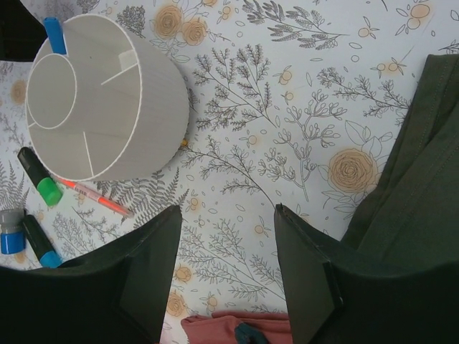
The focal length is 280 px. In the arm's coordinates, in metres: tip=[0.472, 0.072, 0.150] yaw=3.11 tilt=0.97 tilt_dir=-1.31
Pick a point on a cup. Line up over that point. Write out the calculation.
Cup: pixel (101, 94)
Spot straight below the gripper: (283, 199)
Error right in the picture ≈ -0.130 m
Error up in the picture ≈ 0.090 m
Picture right, in the arm's axes = (cos(yaw), sin(yaw)) = (cos(3.11), sin(3.11)) = (-1.000, 0.032)
Picture up, in the arm's axes = (-sin(yaw), cos(yaw)) = (-0.032, -1.000)
Move = error right × picture right + error up × picture up = -0.130 × (-1.000, 0.032) + 0.090 × (-0.032, -1.000) = (0.127, -0.094) m
Target = tip + move = (0.472, 0.072) + (0.127, -0.094) = (0.599, -0.022) m
Length of the move = √(0.127² + (-0.094)²) = 0.158 m
Lined up to begin with (within 0.02 m)? 0.158 ≥ 0.02, so no
